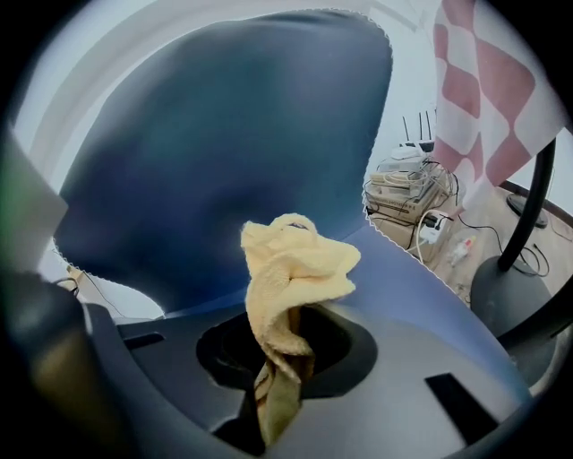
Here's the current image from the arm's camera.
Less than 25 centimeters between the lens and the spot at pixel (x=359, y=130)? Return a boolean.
true
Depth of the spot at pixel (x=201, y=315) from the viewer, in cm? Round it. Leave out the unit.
16
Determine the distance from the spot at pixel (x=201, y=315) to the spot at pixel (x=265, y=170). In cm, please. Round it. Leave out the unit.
21
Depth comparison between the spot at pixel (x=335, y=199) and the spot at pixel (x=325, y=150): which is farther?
spot at pixel (x=335, y=199)
